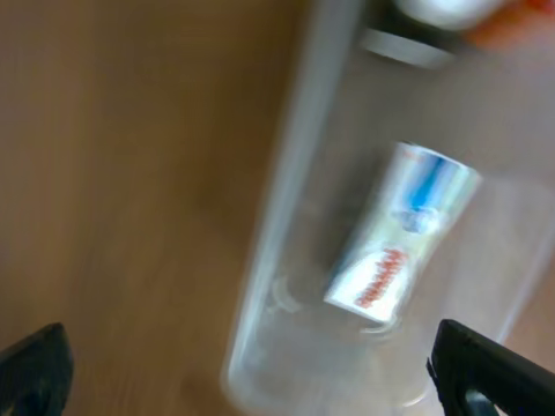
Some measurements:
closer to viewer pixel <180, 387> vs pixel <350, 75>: Pixel <350, 75>
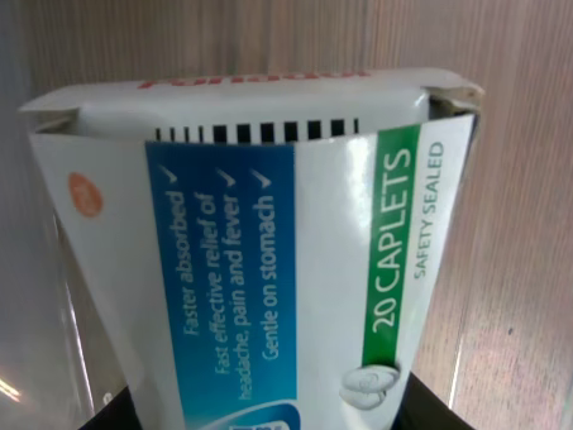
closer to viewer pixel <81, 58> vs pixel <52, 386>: Pixel <81, 58>
